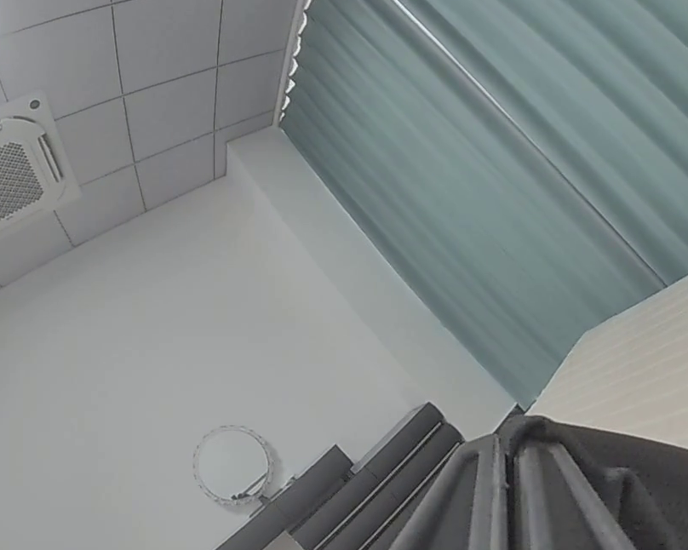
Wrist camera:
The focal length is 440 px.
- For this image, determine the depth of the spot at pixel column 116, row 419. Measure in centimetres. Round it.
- 283 centimetres
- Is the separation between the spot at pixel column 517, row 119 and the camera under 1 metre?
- No
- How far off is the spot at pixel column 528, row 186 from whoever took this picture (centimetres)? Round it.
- 193 centimetres
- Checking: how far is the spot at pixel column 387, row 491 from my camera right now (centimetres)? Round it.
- 260 centimetres
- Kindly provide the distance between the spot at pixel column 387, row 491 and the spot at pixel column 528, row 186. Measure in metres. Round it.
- 1.96 metres
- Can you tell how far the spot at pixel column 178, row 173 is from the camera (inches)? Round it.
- 130 inches
